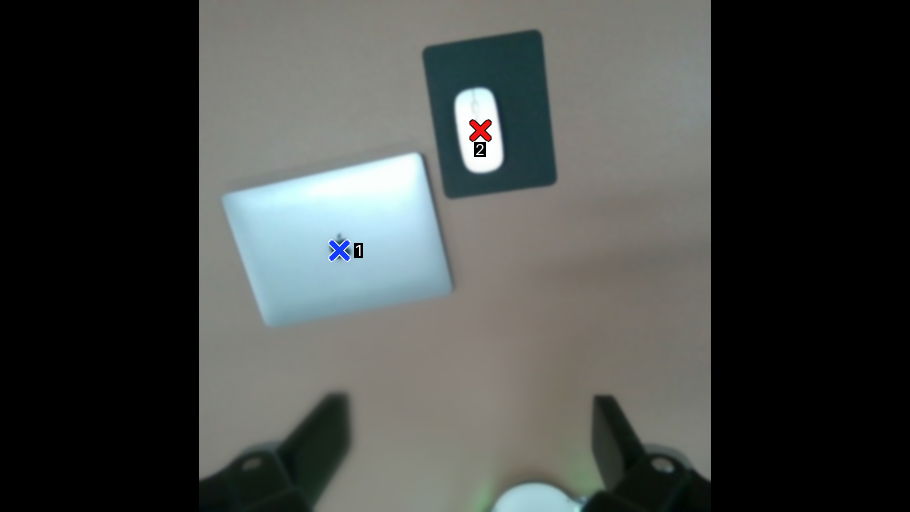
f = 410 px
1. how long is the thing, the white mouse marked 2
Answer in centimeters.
11.4 centimeters.
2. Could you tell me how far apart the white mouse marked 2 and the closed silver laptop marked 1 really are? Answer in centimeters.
27.2 centimeters.
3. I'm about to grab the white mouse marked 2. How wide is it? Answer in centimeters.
6.0 centimeters.
